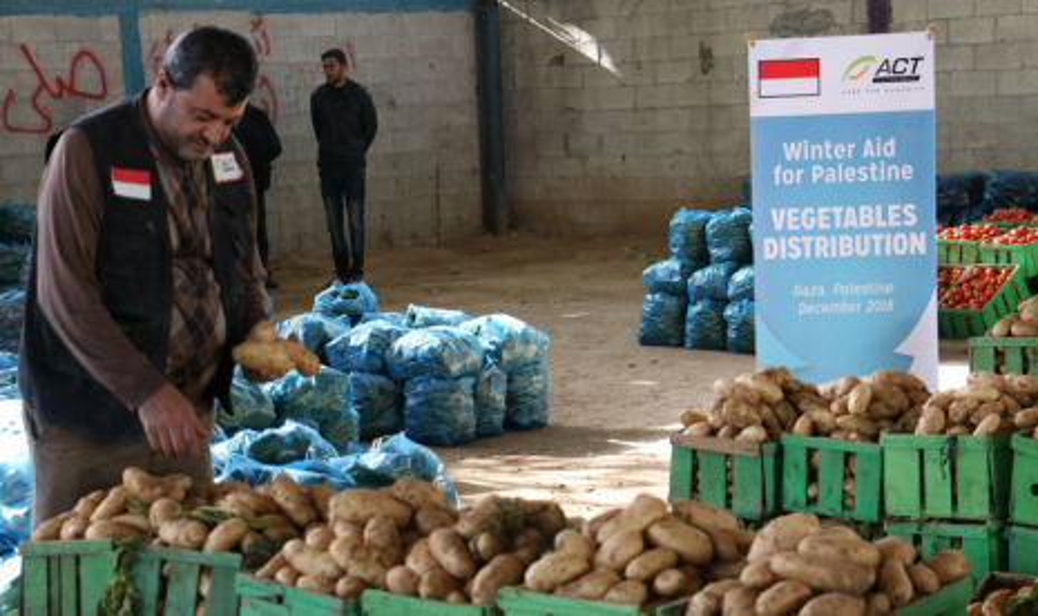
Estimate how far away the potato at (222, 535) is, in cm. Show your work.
Opposite edges: (241, 518), (208, 552)
Actual size ≈ 10.8 cm
Size in the image = √((241 - 208)² + (552 - 518)²) = 47 px
Focal length ≈ 1410 px
Distance = focal length × actual size / size in the image = 1410 × 10.8 / 47 = 324.0 cm
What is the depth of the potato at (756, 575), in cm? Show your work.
Opposite edges: (739, 578), (777, 578)
Actual size ≈ 7.4 cm
Size in the image = 777 - 739 = 38 px
Distance = focal length × actual size / size in the image = 1410 × 7.4 / 38 = 274.6 cm
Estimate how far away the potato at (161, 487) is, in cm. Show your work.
Opposite edges: (122, 476), (191, 486)
Actual size ≈ 17.4 cm
Size in the image = √((191 - 122)² + (486 - 476)²) = 70 px
Distance = focal length × actual size / size in the image = 1410 × 17.4 / 70 = 350.5 cm
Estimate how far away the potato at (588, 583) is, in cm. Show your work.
Opposite edges: (562, 595), (613, 570)
Actual size ≈ 11.1 cm
Size in the image = √((613 - 562)² + (595 - 570)²) = 57 px
Distance = focal length × actual size / size in the image = 1410 × 11.1 / 57 = 274.6 cm
